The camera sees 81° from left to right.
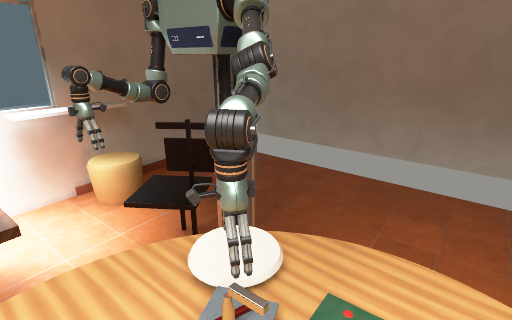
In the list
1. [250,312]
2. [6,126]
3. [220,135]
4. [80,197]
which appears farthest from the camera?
[80,197]

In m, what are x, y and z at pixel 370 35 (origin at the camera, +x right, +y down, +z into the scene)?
(1.451, -1.578, 3.780)

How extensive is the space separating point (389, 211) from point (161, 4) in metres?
2.413

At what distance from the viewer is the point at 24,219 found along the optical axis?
2.535 m

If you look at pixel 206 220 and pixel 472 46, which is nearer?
pixel 206 220

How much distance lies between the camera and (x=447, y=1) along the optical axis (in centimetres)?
322.9

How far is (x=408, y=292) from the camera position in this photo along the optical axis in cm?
75.4

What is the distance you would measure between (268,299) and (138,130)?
3040 millimetres

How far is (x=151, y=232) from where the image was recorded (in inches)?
92.33

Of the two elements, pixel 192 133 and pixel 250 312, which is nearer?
pixel 250 312

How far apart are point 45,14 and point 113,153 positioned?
4.205 ft

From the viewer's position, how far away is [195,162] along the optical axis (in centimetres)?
191.4

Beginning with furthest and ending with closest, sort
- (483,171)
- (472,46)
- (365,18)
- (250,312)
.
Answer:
(365,18) → (483,171) → (472,46) → (250,312)

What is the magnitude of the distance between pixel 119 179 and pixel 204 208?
2.615 feet

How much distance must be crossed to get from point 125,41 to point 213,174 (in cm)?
167.3

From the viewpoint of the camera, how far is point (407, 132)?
3.819m

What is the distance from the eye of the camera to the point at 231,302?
408mm

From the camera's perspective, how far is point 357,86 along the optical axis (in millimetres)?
4045

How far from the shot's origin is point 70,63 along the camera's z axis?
8.838 feet

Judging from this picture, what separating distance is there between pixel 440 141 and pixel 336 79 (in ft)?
5.062

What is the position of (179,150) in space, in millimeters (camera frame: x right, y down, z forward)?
(-487, -60, 1897)

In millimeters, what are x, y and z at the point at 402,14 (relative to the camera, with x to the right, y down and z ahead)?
(1725, -1713, 3511)

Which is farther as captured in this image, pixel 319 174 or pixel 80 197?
pixel 319 174
